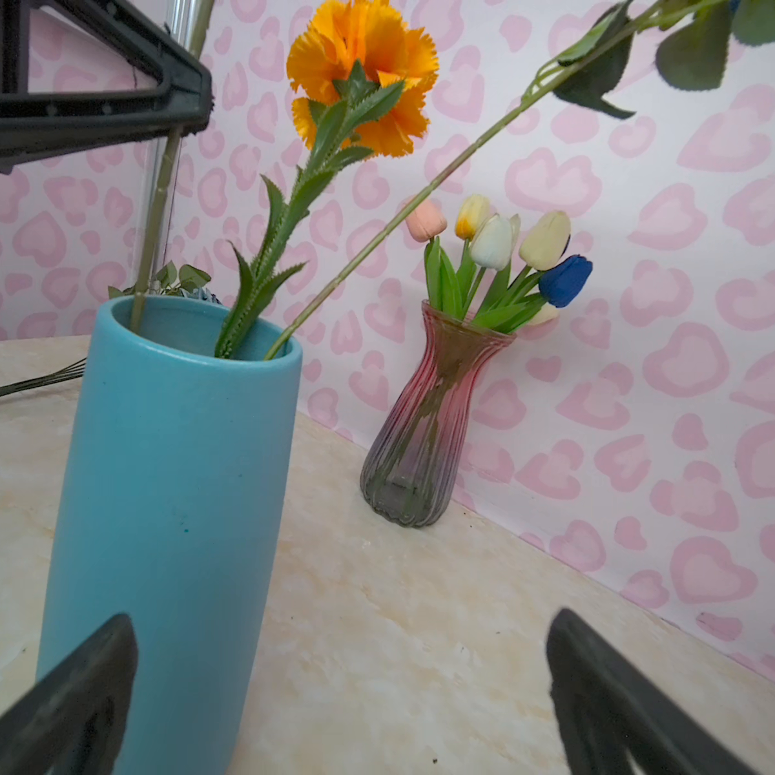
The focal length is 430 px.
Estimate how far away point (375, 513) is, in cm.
47.9
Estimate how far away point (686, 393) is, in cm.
45.7
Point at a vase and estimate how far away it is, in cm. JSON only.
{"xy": [185, 421], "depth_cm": 13.3}
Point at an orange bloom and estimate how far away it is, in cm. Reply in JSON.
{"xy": [362, 30], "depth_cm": 21.3}
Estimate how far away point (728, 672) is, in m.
0.419
